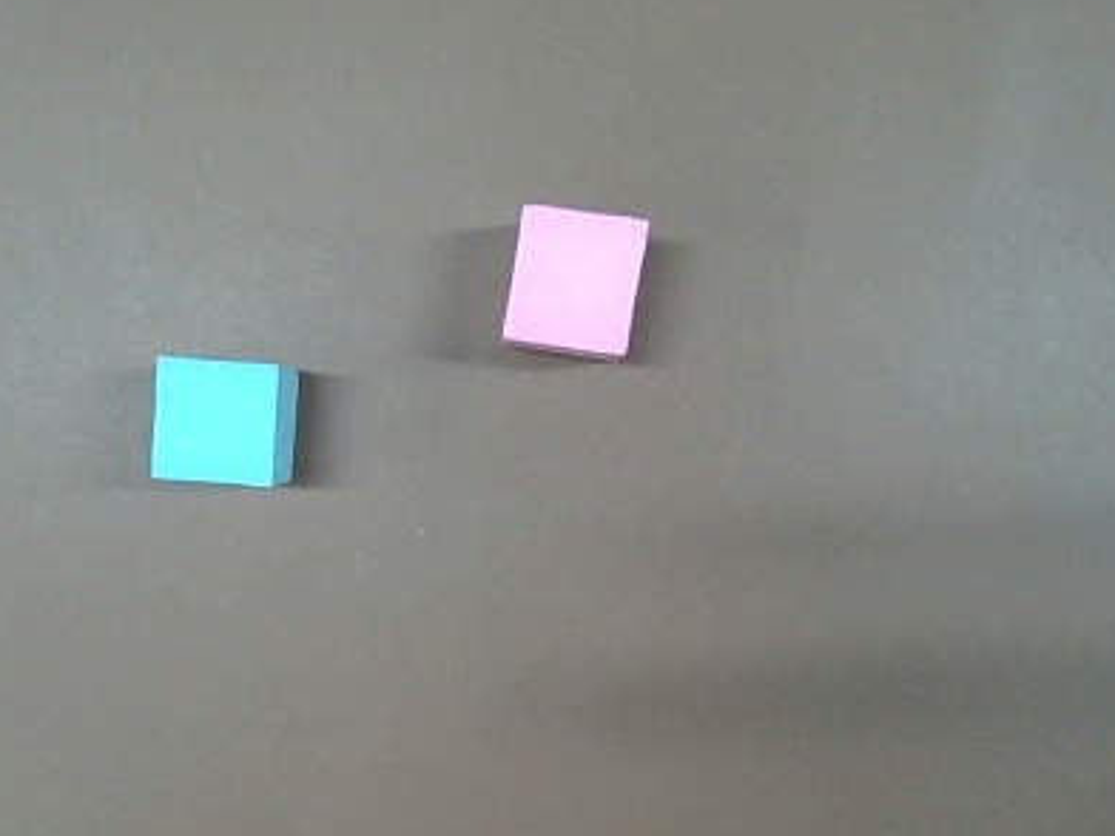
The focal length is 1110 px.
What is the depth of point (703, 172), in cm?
57.0
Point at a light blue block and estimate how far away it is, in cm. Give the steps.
Pixel: (226, 413)
Endpoints: (221, 481), (229, 362)
Size in the image = sqrt((229 - 221)^2 + (481 - 362)^2) = 119 px
Actual size: about 5.7 cm
Distance from the camera = focal length * actual size / size in the image = 1110 * 5.7 / 119 = 53.2 cm
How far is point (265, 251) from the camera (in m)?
0.58
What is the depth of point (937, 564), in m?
0.60
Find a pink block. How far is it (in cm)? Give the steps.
Pixel: (578, 257)
Endpoints: (564, 350), (587, 210)
Size in the image = sqrt((587 - 564)^2 + (350 - 210)^2) = 142 px
Actual size: about 6.6 cm
Distance from the camera = focal length * actual size / size in the image = 1110 * 6.6 / 142 = 51.6 cm
